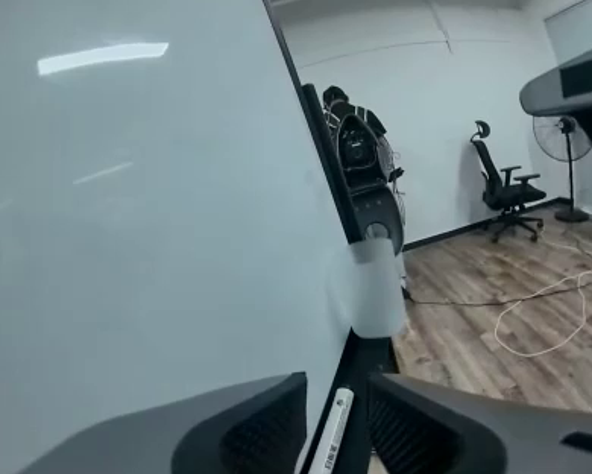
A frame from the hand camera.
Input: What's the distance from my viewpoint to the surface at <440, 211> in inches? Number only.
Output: 89.1
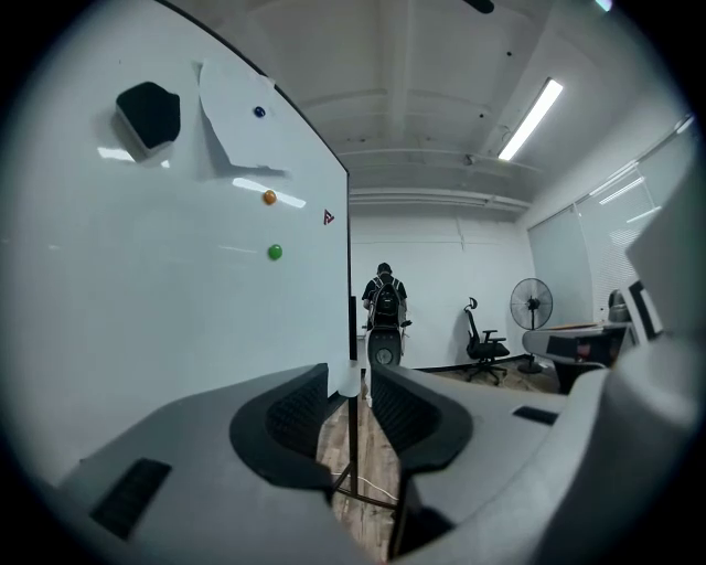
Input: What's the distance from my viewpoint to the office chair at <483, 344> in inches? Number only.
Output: 78.6
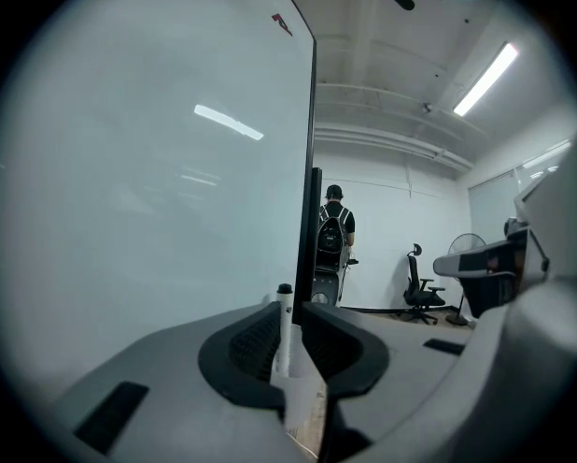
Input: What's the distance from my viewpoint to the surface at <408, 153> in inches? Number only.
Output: 84.5
